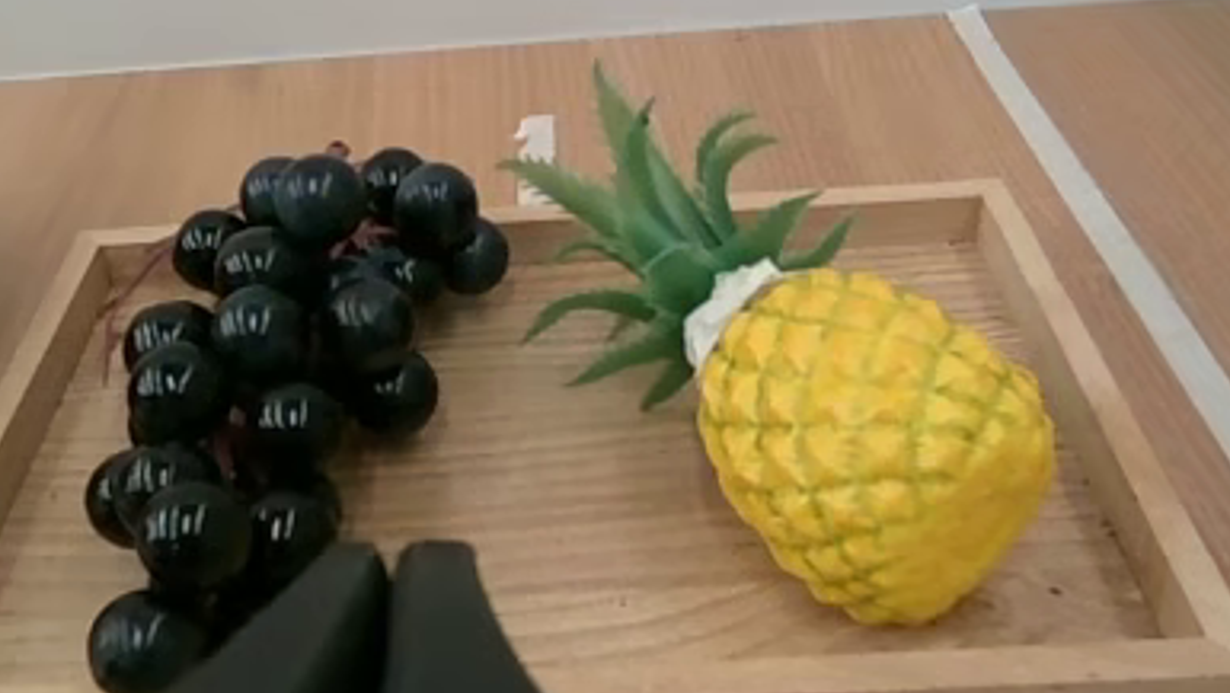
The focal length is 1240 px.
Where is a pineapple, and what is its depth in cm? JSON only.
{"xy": [880, 442], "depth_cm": 21.6}
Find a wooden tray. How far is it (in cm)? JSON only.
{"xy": [1107, 646], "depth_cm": 22.1}
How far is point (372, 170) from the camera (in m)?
0.324
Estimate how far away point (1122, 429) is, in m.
0.266
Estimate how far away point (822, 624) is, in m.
0.248
